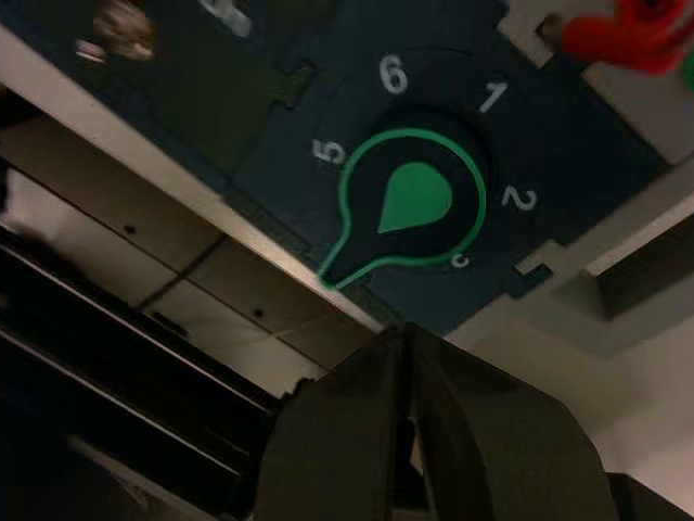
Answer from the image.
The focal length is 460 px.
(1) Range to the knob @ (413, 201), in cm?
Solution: Its depth is about 12.7 cm.
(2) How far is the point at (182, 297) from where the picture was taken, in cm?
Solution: It's 45.2 cm away.
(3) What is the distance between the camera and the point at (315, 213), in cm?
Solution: Around 16.4 cm.
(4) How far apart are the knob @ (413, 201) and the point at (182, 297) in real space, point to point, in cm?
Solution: I get 37.3 cm.
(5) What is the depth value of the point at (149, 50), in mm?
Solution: It's roughly 150 mm from the lens.
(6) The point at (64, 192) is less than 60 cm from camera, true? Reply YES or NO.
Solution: YES.
